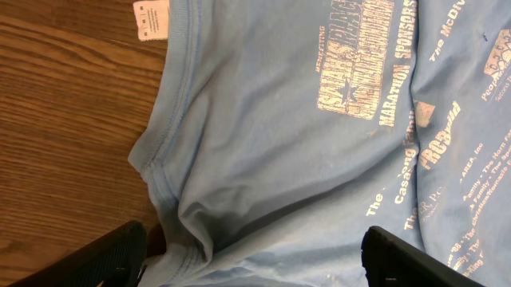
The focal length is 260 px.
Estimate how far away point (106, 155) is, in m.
0.194
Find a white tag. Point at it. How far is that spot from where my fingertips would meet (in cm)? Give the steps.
Where the fingertips would meet: pixel (253, 235), depth ≈ 9.5 cm
White tag: pixel (155, 31), depth ≈ 18.4 cm
Forward = object depth − fingertip depth = 18.4 − 9.5 = 8.9 cm
Right of the fingertips ≈ -7.1 cm
Down from the fingertips ≈ -11.4 cm
Distance = √(forward² + right² + down²) = √(8.9² + (-7.1)² + (-11.4)²) = 16.1 cm
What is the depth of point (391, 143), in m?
0.218
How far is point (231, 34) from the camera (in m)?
0.190
